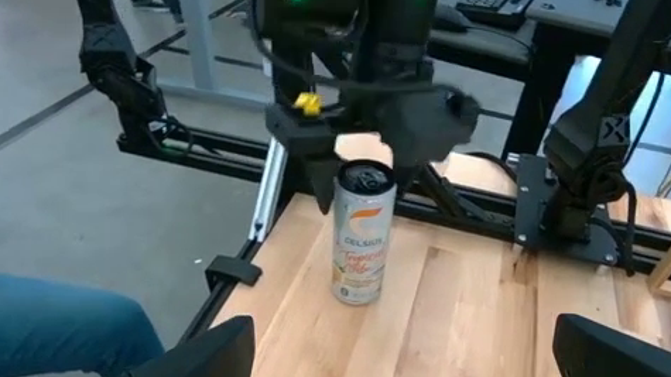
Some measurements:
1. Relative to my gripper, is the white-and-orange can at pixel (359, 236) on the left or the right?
Left
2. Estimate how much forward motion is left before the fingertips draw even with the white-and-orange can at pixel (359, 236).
31.4 cm
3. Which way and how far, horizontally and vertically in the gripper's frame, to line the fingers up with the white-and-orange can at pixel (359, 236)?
Left 1.7 cm, down 8.3 cm
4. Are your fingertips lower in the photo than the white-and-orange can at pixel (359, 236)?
Yes
